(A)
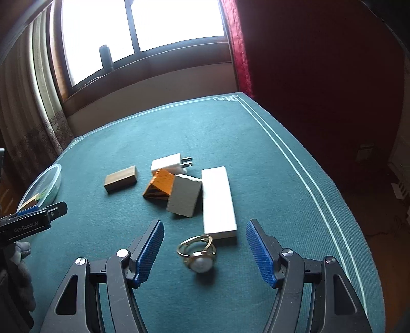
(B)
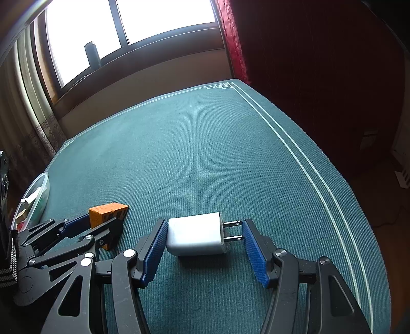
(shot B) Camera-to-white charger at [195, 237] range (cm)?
10.7 centimetres

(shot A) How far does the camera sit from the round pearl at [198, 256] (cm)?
11.6 centimetres

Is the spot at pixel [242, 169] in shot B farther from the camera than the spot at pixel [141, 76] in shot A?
No

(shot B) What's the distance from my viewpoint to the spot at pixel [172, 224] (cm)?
11.7 centimetres

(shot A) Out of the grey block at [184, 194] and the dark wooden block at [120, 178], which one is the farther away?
The dark wooden block

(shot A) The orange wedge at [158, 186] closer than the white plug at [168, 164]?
Yes

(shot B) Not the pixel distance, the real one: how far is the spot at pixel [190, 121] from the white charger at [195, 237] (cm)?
22.9 centimetres

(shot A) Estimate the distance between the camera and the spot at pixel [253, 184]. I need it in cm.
19.1 centimetres

